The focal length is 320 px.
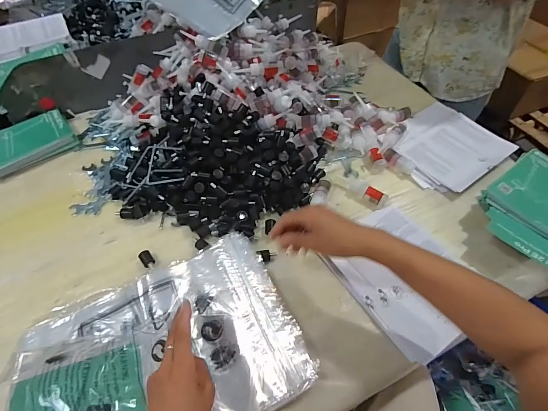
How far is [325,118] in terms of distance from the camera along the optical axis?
0.671m

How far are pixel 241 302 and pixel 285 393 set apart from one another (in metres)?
0.135

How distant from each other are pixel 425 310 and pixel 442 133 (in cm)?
42.0

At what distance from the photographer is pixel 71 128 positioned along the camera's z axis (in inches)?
29.70

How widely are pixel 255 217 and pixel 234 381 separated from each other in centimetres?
26.4

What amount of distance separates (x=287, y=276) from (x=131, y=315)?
242mm

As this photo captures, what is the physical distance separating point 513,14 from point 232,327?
877mm

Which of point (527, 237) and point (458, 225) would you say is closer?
point (527, 237)

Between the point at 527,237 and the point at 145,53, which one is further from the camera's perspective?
the point at 145,53

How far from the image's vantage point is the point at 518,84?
1.598m

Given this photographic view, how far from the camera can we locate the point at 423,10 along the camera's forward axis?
802 millimetres

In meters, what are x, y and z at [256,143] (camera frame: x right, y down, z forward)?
(-0.034, -0.120, 0.630)

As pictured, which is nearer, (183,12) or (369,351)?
(369,351)

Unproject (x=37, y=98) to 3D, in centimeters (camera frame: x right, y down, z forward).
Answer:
(-52.8, -23.8, 72.3)

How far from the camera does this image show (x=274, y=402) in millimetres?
409

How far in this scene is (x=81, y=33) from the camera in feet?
3.005

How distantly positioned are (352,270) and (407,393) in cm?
23.1

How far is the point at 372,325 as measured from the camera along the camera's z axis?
1.569 ft

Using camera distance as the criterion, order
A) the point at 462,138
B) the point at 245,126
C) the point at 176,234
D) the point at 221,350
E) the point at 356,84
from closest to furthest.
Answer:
1. the point at 221,350
2. the point at 176,234
3. the point at 245,126
4. the point at 462,138
5. the point at 356,84

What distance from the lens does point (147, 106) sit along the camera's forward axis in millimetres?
733

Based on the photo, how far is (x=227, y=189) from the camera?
585mm

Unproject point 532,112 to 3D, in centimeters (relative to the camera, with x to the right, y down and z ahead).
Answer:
(135.6, -48.9, 171.4)

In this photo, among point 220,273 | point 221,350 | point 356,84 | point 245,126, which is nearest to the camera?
point 221,350
